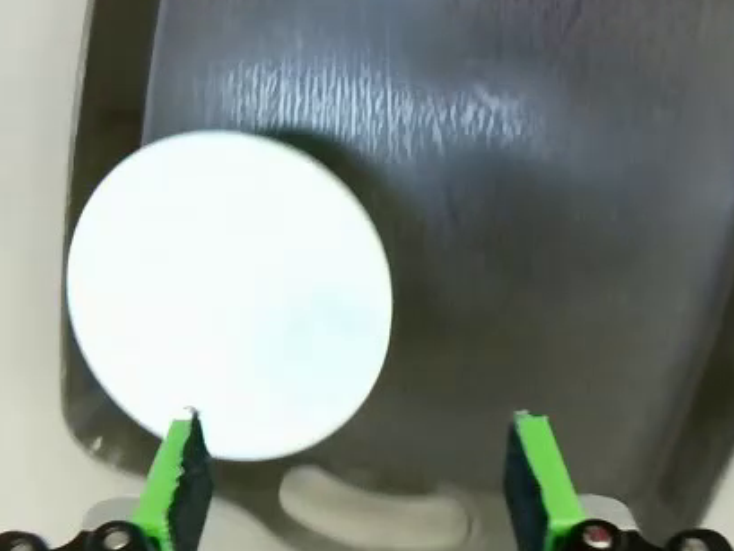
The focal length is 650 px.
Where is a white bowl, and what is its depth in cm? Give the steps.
Position in the image: (230, 293)
Edge pixels: (71, 237), (386, 348)
Apparent size = √((386 - 71)² + (348 - 237)²) = 334 px
Physical size ≈ 11.3 cm
Depth = focal length × physical size / apparent size = 650 × 11.3 / 334 = 22.0 cm
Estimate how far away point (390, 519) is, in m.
0.281
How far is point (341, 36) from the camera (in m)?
0.233
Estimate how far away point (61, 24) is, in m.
0.248
